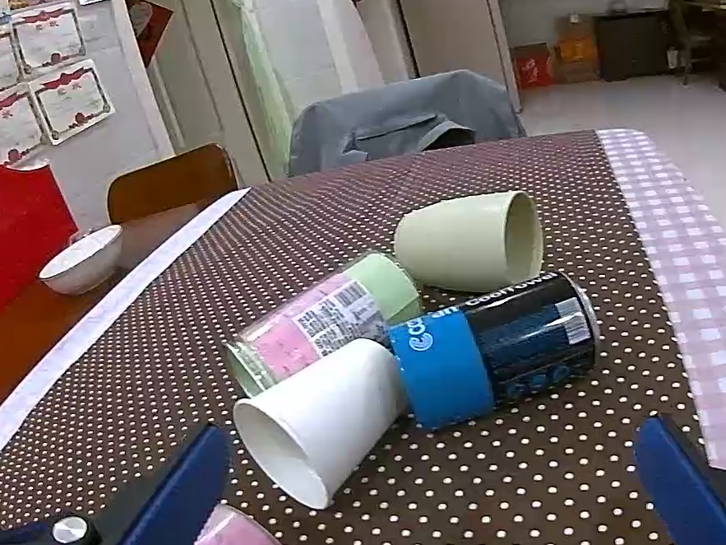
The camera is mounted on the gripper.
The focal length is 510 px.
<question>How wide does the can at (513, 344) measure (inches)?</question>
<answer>about 2.5 in</answer>
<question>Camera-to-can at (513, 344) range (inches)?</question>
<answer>about 10.6 in</answer>
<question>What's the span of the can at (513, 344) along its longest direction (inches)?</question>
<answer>about 4.4 in</answer>
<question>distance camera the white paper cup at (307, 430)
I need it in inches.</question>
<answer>about 9.4 in</answer>
